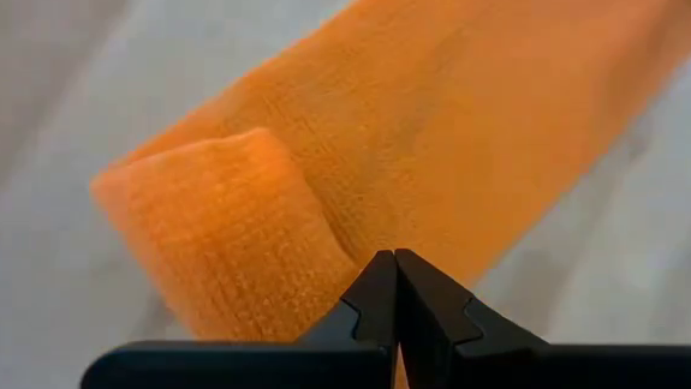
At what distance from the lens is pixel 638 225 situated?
0.147m

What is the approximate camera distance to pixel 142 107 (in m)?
0.100

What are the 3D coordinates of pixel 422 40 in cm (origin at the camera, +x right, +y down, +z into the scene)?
(2.4, -4.9, 12.3)

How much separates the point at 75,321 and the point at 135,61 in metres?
0.067

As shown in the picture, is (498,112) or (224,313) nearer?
(224,313)

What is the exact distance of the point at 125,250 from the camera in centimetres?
10.1

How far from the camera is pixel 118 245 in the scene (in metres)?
0.101

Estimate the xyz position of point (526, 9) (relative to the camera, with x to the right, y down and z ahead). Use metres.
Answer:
(0.063, -0.064, 0.132)

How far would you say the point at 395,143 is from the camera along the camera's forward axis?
0.400ft

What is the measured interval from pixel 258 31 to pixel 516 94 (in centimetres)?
8.7

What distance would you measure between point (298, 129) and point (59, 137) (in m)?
0.058

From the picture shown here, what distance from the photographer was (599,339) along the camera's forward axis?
14.6cm

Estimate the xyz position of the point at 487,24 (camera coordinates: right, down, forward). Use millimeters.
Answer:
(48, -57, 129)

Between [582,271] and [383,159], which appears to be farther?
[582,271]

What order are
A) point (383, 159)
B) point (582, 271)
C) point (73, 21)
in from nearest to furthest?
point (73, 21)
point (383, 159)
point (582, 271)

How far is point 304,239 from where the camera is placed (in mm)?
109

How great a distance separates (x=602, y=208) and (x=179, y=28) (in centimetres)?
15.3

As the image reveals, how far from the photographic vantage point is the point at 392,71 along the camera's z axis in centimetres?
12.0

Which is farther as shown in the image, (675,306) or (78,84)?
(675,306)

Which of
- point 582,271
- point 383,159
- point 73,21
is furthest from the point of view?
point 582,271

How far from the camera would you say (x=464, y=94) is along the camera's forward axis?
0.128m

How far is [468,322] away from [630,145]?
0.416 feet

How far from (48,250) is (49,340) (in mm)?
23
